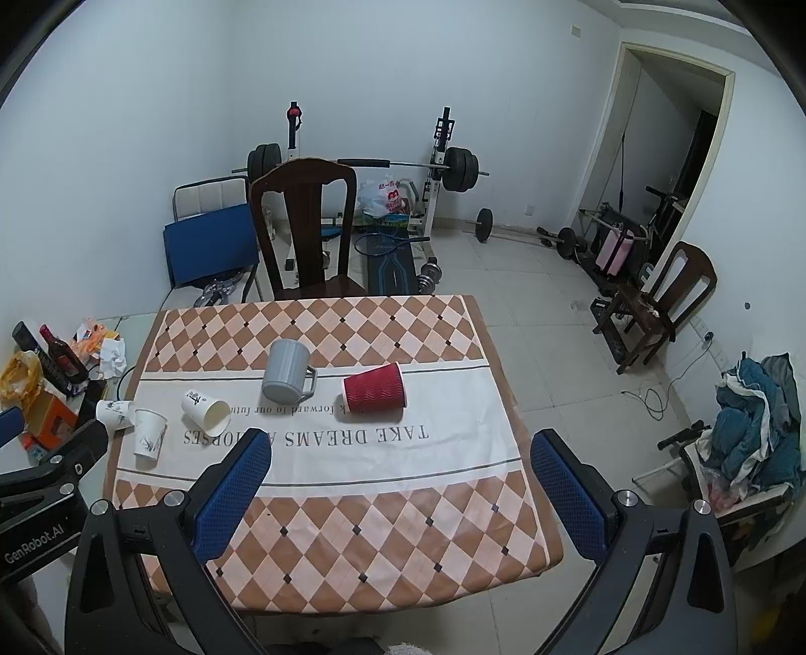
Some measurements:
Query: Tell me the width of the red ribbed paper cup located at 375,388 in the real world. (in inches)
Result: My estimate is 4.1 in.
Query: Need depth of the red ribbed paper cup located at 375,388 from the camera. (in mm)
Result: The depth is 534 mm.
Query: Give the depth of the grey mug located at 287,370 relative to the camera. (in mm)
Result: 532 mm, roughly.
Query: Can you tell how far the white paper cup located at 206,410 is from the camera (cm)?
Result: The depth is 45.7 cm.
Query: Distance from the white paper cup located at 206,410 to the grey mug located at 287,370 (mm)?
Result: That's roughly 169 mm.
